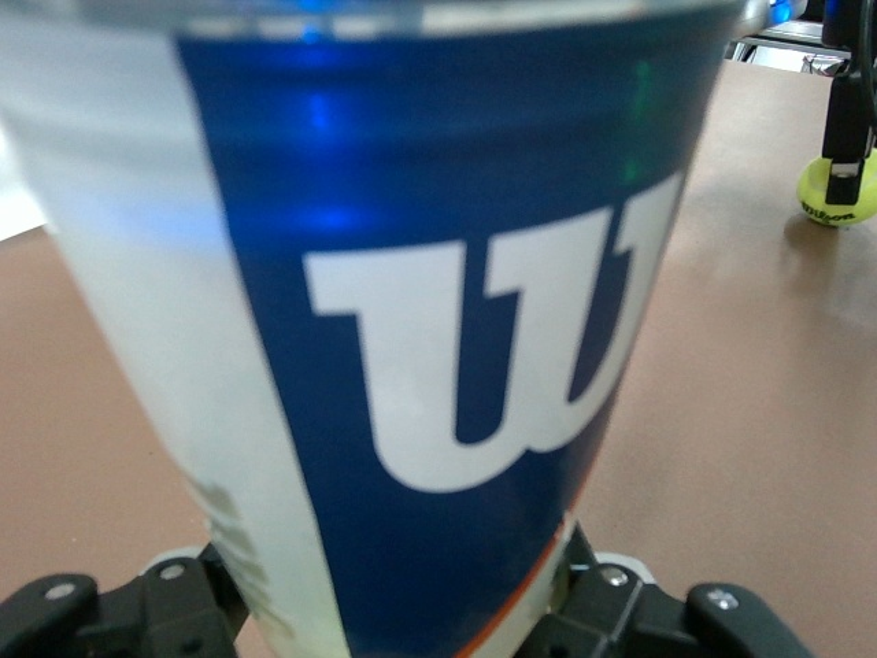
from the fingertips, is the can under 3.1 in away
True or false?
False.
